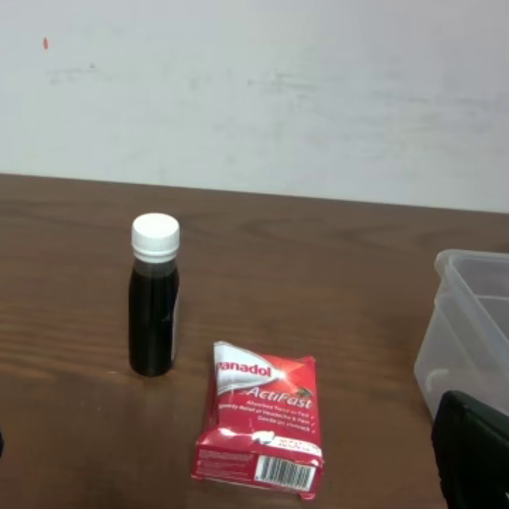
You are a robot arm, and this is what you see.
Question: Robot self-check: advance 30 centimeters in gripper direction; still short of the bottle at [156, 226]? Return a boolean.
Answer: False

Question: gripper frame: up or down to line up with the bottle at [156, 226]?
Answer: Down

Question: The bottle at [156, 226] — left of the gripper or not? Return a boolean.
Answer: True

